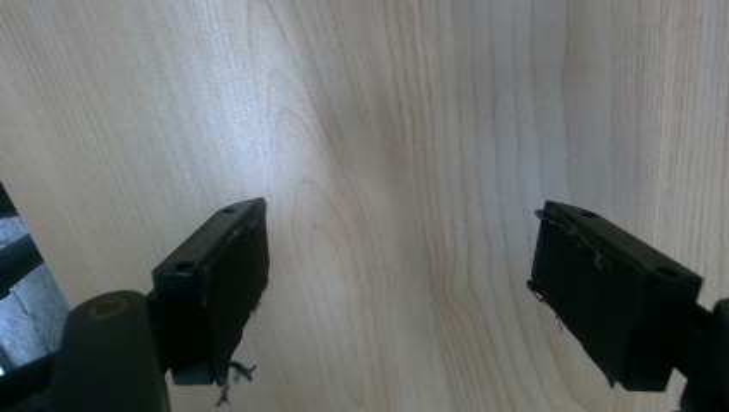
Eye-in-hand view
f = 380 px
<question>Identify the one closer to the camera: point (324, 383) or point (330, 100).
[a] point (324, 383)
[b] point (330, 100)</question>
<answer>[b]</answer>
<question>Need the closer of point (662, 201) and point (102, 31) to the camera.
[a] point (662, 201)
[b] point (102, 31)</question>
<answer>[b]</answer>
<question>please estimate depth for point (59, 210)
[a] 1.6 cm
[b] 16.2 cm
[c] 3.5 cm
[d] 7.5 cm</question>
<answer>[b]</answer>
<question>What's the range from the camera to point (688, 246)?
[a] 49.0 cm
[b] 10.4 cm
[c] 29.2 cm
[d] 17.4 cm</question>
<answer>[d]</answer>
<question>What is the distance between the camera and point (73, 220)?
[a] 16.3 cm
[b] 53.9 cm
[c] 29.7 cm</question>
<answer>[a]</answer>
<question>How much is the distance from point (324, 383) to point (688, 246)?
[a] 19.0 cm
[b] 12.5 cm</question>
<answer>[a]</answer>
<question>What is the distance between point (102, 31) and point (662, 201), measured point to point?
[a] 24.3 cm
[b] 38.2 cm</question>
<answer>[a]</answer>
